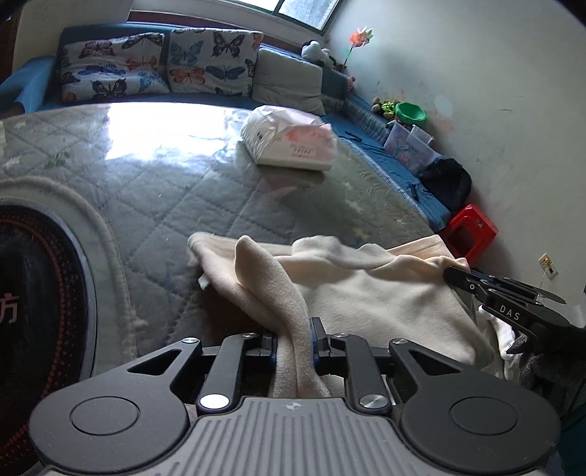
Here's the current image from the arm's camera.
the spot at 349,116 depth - 211.9 cm
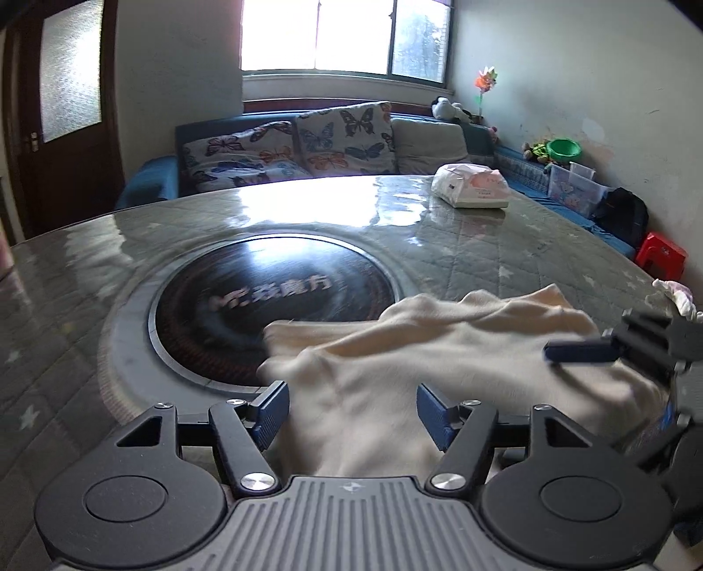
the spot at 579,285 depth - 34.0 cm
